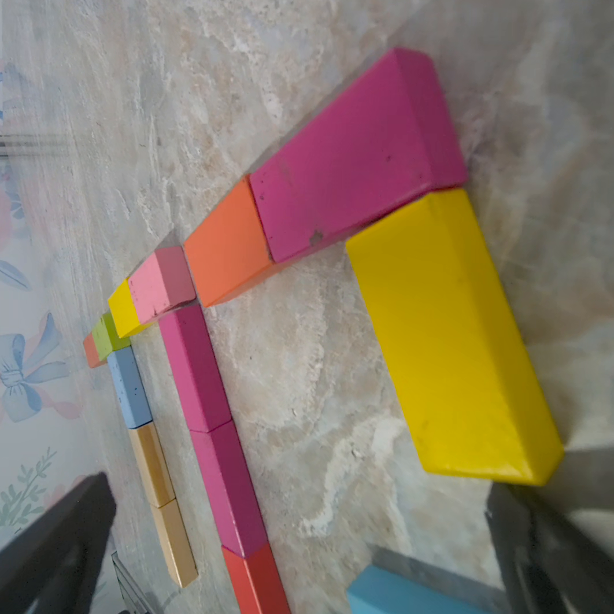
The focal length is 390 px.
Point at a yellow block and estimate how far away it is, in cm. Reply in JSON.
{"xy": [477, 413], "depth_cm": 8.3}
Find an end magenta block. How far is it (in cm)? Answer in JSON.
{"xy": [376, 152], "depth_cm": 8.9}
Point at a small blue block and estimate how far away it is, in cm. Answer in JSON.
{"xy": [122, 362], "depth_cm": 31.6}
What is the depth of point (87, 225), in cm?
35.3
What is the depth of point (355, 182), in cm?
9.6
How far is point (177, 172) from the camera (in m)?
0.197
